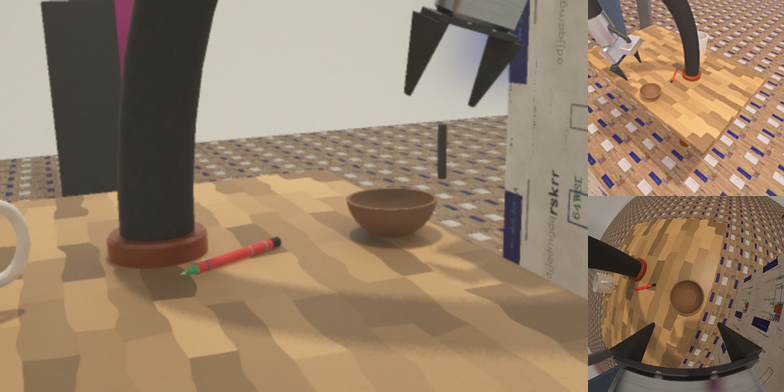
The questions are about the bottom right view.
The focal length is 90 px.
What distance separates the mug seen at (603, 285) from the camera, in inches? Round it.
about 10 inches
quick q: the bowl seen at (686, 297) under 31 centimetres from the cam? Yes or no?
yes
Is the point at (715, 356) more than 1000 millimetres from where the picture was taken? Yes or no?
no
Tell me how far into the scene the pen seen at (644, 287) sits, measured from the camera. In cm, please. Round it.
about 26 centimetres
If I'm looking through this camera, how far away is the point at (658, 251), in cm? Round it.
about 27 centimetres
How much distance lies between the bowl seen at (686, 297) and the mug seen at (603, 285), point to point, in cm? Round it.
about 36 centimetres
